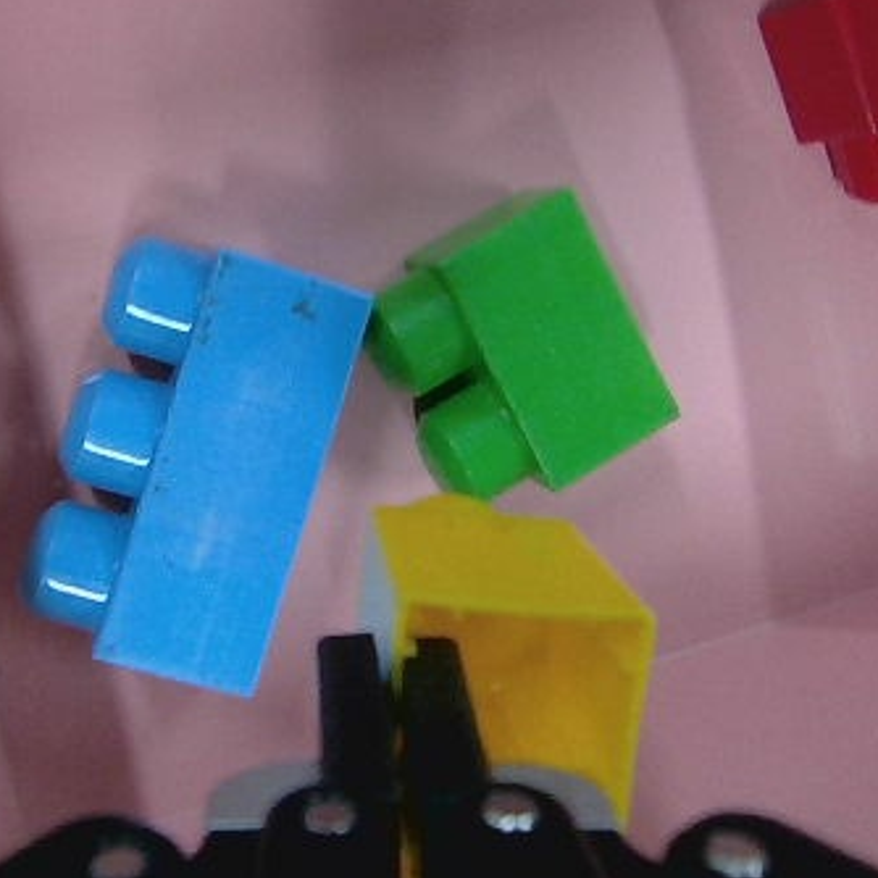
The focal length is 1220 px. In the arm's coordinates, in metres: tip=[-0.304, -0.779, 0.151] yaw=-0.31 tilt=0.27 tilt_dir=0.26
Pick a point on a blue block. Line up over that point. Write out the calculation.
Blue block: pixel (216, 450)
Spot straight below the gripper: (252, 538)
Gap right in the image ≈ -0.007 m
Gap up in the image ≈ 0.020 m
Image right, in the arm's axes = (cos(yaw), sin(yaw)) = (cos(-0.31), sin(-0.31)) = (0.952, -0.305)
Image up, in the arm's axes = (-sin(yaw), cos(yaw)) = (0.305, 0.952)
Move = gap right × image right + gap up × image up = -0.007 × (0.952, -0.305) + 0.020 × (0.305, 0.952) = (-0.001, 0.021) m
Target = tip + move = (-0.304, -0.779) + (-0.001, 0.021) = (-0.305, -0.758) m
Length of the move = √((-0.001)² + 0.021²) = 0.021 m
Lined up before moving (within 0.02 m)? 0.021 ≥ 0.02, so no
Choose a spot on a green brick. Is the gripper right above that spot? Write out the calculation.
Green brick: pixel (508, 332)
Spot straight below the gripper: (252, 538)
Gap right in the image ≈ 0.062 m
Gap up in the image ≈ 0.044 m
Image right, in the arm's axes = (cos(yaw), sin(yaw)) = (cos(-0.31), sin(-0.31)) = (0.952, -0.305)
Image up, in the arm's axes = (-sin(yaw), cos(yaw)) = (0.305, 0.952)
Move = gap right × image right + gap up × image up = 0.062 × (0.952, -0.305) + 0.044 × (0.305, 0.952) = (0.072, 0.023) m
Target = tip + move = (-0.304, -0.779) + (0.072, 0.023) = (-0.232, -0.756) m
Length of the move = √(0.072² + 0.023²) = 0.076 m
Lined up (within 0.02 m)? 0.076 ≥ 0.02, so no
